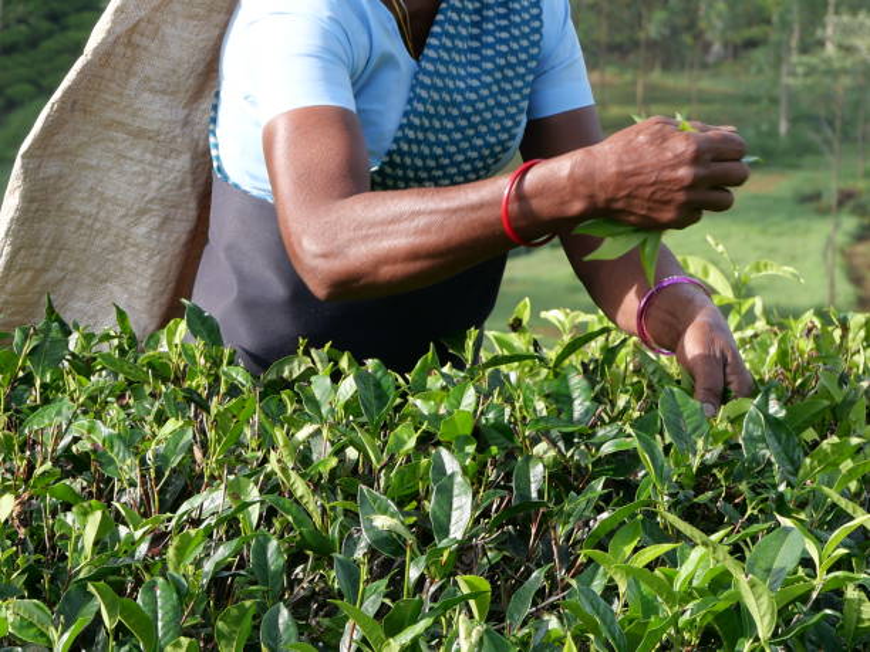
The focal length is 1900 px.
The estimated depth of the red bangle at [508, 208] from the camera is 4.6ft.
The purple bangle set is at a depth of 5.7ft.
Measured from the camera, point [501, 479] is 4.6ft away.
